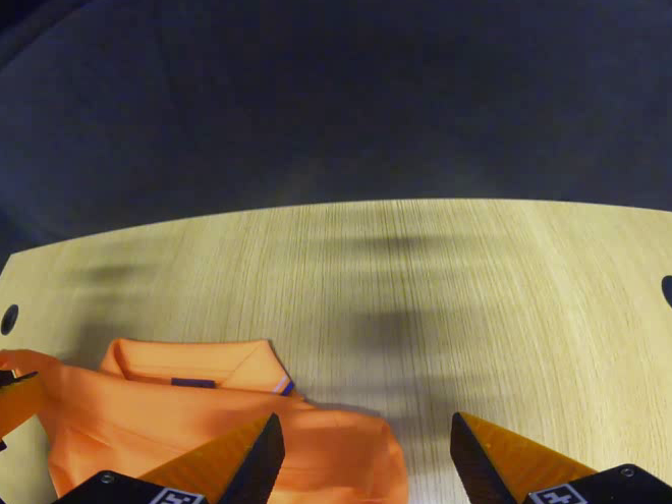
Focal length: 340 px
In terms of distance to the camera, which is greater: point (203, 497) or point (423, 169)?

Point (423, 169)

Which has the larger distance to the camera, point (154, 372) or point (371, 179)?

Point (371, 179)

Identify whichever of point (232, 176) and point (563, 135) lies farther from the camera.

Point (232, 176)

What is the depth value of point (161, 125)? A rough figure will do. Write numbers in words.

Nine inches

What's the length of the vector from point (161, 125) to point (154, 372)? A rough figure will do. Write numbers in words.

Nine inches

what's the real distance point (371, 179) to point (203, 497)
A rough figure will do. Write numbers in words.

Eleven inches

